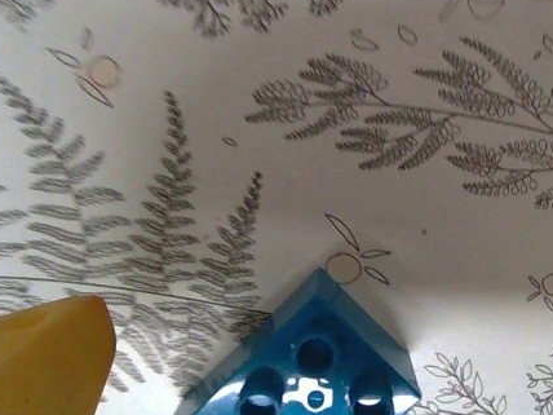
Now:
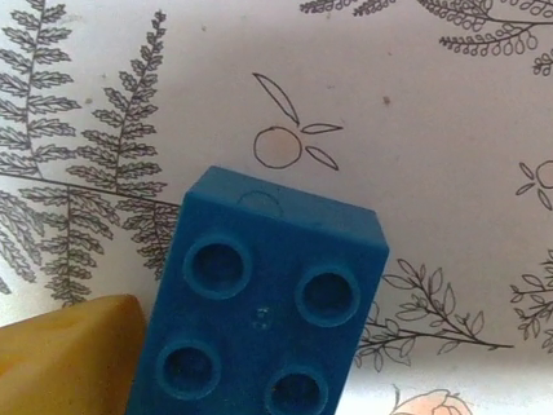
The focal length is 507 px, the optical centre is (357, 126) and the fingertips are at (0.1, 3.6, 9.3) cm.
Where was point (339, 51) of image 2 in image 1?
[388, 196]
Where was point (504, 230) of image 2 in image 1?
[519, 329]
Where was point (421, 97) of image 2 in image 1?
[450, 228]
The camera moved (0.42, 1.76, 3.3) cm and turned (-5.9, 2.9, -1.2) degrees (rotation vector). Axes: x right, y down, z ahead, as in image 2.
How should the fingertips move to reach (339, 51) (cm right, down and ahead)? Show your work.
In image 1: (388, 196)
Lens distortion: small
With the camera's turn undone = (388, 196) rotated by (5.9, -2.9, 1.2) degrees = (361, 144)
Disparity in y = 144 - 51 = 93 px
Pixels from centre = 144 - 126 = 18 px
Depth = (focal length * move down - pixels from centre * move ahead) / disparity = (507 * 1.76 - 18 * 3.3) / 93 = (892.32 - 59.4) / 93 = 832.92 / 93 = 9.0 cm
Right of the camera = (x - centre x) * depth / focal length = (339 - 357) * 9.0 / 507 = -0.3 cm
Down from the camera = (y - centre y) * depth / focal length = (51 - 126) * 9.0 / 507 = -1.3 cm
Offset = (right, down, depth) - fingertips = (-0.3, -1.3, 9.0) - (0.1, 3.6, 9.3) = (-0.4, -4.9, -0.3) cm
Between the fingers? no
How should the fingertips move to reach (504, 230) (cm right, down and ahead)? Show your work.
In image 1: (519, 329)
Lens distortion: small
With the camera's turn undone = (519, 329) rotated by (5.9, -2.9, 1.2) degrees = (483, 271)
Disparity in y = 271 - 230 = 41 px
Pixels from centre = 271 - 126 = 145 px
Depth = (focal length * move down - pixels from centre * move ahead) / disparity = (507 * 1.76 - 145 * 3.3) / 41 = (892.32 - 478.5) / 41 = 413.82 / 41 = 10.1 cm
Right of the camera = (x - centre x) * depth / focal length = (504 - 357) * 10.1 / 507 = 2.9 cm
Down from the camera = (y - centre y) * depth / focal length = (230 - 126) * 10.1 / 507 = 2.1 cm
Offset = (right, down, depth) - fingertips = (2.9, 2.1, 10.1) - (0.1, 3.6, 9.3) = (2.8, -1.5, 0.8) cm
Between the fingers? maybe
